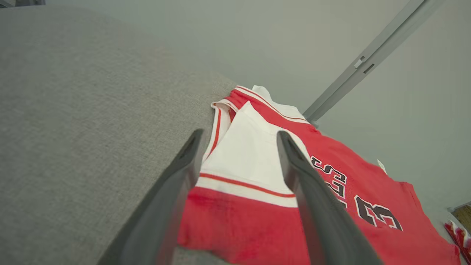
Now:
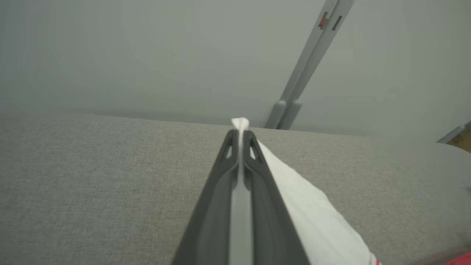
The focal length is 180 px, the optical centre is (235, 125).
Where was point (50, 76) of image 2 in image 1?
[152, 27]
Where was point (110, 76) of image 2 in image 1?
[194, 46]
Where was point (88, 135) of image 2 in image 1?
[200, 62]
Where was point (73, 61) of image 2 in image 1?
[176, 25]
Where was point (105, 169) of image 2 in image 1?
[210, 80]
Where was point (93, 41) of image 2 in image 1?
[198, 17]
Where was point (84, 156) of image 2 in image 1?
[198, 69]
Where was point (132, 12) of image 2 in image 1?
[235, 10]
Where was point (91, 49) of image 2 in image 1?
[193, 22]
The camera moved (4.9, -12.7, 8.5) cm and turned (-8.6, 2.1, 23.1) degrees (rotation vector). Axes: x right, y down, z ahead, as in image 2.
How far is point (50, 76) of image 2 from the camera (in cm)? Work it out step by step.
Match in image 1: (152, 27)
Lens distortion: too large to triangulate
Depth by eye: about 38.9 cm
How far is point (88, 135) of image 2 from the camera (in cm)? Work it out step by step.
Match in image 1: (200, 62)
Lens distortion: small
With the camera's turn undone = (200, 62) rotated by (8.6, -2.1, -23.1) degrees = (162, 52)
Parallax in y = 52 - 135 = -83 px
Pixels from centre = 52 - 125 = -73 px
Depth = (focal length * move down - pixels from centre * move ahead) / parallax = (180 * (-12.7) - (-73) * 8.5) / (-83) = (-2286 - (-620.5)) / (-83) = -1665.5 / (-83) = 20.1 cm
